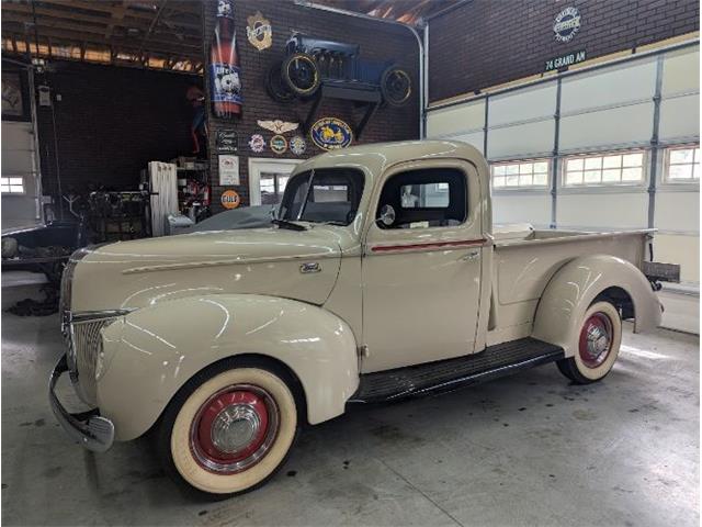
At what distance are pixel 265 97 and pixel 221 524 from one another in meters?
6.17

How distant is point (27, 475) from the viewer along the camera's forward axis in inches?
96.7

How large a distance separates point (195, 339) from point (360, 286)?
0.94 metres

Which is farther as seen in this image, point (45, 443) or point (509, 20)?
point (509, 20)

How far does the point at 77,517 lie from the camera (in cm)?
213

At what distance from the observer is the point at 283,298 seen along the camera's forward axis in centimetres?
250

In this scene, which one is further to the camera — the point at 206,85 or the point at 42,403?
the point at 206,85

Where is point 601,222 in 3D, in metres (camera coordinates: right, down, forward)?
(3.04, -0.50, 5.92)

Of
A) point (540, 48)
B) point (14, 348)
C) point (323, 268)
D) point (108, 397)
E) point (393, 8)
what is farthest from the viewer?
point (393, 8)

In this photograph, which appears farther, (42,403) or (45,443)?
(42,403)

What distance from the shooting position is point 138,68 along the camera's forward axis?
37.9 feet

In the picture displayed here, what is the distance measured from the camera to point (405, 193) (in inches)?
117

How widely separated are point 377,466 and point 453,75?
267 inches

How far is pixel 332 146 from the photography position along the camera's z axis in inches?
305

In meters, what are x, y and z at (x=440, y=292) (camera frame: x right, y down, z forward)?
(0.53, 0.17, 2.89)

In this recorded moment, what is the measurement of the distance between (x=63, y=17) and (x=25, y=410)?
7.78 meters

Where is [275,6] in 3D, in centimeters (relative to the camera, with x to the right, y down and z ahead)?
(-108, -369, 701)

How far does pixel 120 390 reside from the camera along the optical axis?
2029mm

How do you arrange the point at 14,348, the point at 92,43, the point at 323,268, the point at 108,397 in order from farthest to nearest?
the point at 92,43 > the point at 14,348 > the point at 323,268 > the point at 108,397

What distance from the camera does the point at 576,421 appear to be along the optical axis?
3.04m

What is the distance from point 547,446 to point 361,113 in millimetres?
6340

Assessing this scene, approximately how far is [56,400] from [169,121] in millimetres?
10980

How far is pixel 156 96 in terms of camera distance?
11859mm
